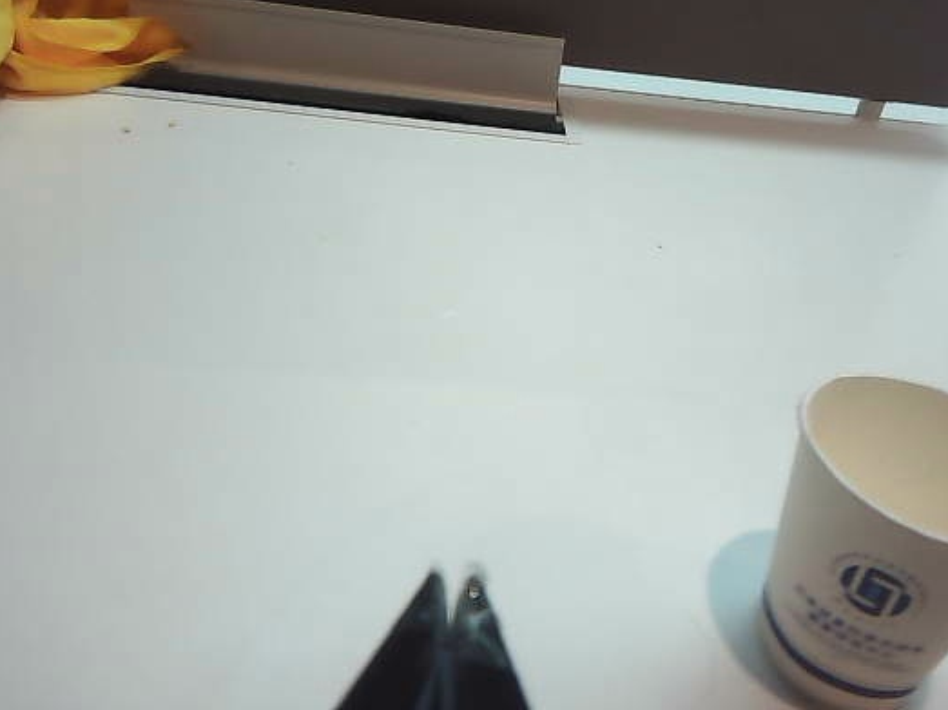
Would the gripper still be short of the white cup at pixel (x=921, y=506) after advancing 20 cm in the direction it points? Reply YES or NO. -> NO.
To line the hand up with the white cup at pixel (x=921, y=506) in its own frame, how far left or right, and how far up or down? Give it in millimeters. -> Right by 138 mm, down by 122 mm.
